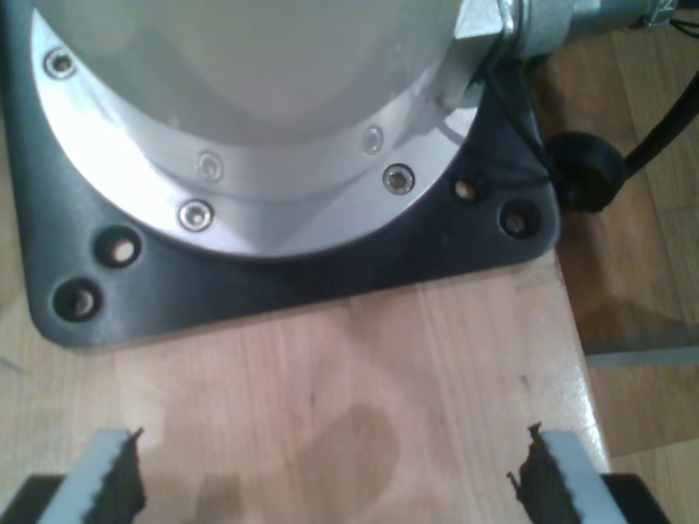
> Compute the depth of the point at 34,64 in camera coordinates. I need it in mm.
About 173 mm.
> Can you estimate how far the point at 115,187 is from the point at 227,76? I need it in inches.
About 2.9 in.
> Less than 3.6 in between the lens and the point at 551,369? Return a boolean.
False
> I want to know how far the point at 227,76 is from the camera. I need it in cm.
About 10.8 cm.
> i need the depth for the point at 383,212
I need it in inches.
About 6.9 in.
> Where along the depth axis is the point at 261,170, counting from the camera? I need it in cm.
About 15.4 cm.
